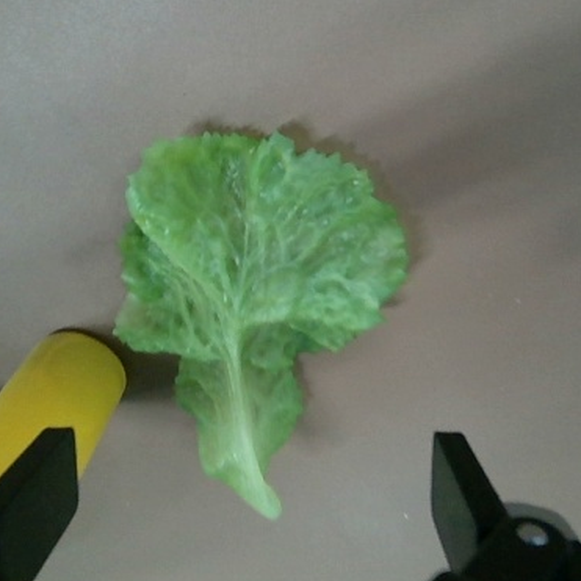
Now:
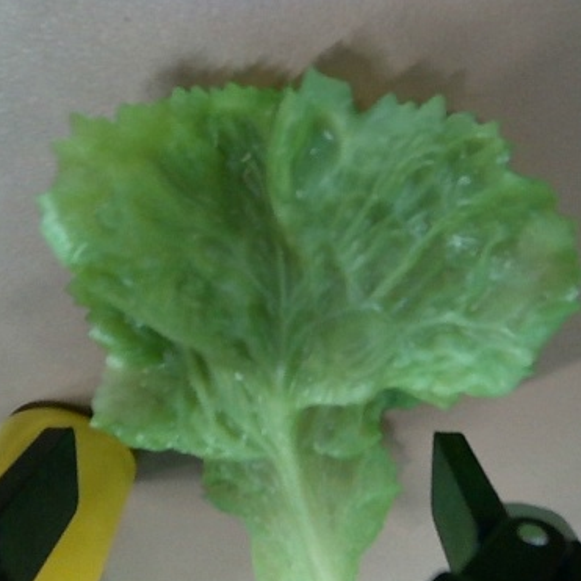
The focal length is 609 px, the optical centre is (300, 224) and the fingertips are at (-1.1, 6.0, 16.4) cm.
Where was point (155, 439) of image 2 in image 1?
[153, 343]
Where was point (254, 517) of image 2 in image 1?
[206, 410]
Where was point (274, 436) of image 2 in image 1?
[229, 344]
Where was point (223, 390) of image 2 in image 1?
[200, 314]
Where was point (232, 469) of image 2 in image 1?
[198, 370]
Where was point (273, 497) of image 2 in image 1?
[221, 393]
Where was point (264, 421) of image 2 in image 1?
[223, 333]
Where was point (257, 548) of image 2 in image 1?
[204, 436]
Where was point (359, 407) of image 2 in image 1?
[282, 340]
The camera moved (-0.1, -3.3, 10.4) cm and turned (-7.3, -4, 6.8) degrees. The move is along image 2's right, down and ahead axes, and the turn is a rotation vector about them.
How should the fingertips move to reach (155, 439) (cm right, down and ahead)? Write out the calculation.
Same point in image 1: (153, 343)
Lens distortion: small
Without the rotation = (153, 343) rotated by (7.3, 4, -6.8) degrees = (210, 277)
Disparity in y = 277 - 439 = -162 px
Pixels from centre = 277 - 224 = 53 px
Depth = (focal length * move down - pixels from centre * move ahead) / disparity = (609 * (-3.3) - 53 * 10.4) / (-162) = (-2009.7 - 551.2) / (-162) = -2560.9 / (-162) = 15.8 cm
Right of the camera = (x - centre x) * depth / focal length = (155 - 300) * 15.8 / 609 = -3.8 cm
Down from the camera = (y - centre y) * depth / focal length = (439 - 224) * 15.8 / 609 = 5.6 cm
Offset = (right, down, depth) - fingertips = (-3.8, 5.6, 15.8) - (-1.1, 6.0, 16.4) = (-2.7, -0.4, -0.6) cm
Would closing now pinch that exact spot? maybe
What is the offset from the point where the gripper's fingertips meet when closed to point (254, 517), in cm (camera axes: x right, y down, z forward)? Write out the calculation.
Same point in image 1: (206, 410)
Lens distortion: small
Without the rotation = (206, 410) rotated by (7.3, 4, -6.8) degrees = (269, 334)
Disparity in y = 334 - 517 = -183 px
Pixels from centre = 334 - 224 = 110 px
Depth = (focal length * move down - pixels from centre * move ahead) / disparity = (609 * (-3.3) - 110 * 10.4) / (-183) = (-2009.7 - 1144) / (-183) = -3153.7 / (-183) = 17.2 cm
Right of the camera = (x - centre x) * depth / focal length = (254 - 300) * 17.2 / 609 = -1.3 cm
Down from the camera = (y - centre y) * depth / focal length = (517 - 224) * 17.2 / 609 = 8.3 cm
Offset = (right, down, depth) - fingertips = (-1.3, 8.3, 17.2) - (-1.1, 6.0, 16.4) = (-0.2, 2.3, 0.8) cm
Would closing now pinch that exact spot? no
